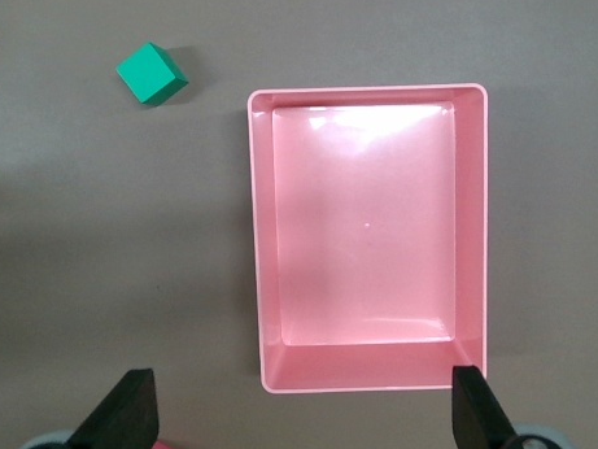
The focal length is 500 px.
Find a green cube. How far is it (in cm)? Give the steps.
Location: (151, 75)
Endpoints: (134, 53), (169, 97)
Apparent span = √((169 − 134)² + (97 − 53)²) = 56 px
Actual span ≈ 5.9 cm
Depth = focal length × actual span ÷ apparent span = 500 × 5.9 ÷ 56 = 52.7 cm
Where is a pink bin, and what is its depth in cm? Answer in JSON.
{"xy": [370, 175], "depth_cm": 60.7}
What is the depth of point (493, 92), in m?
0.595
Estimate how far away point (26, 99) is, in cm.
60.2
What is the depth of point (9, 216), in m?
0.619
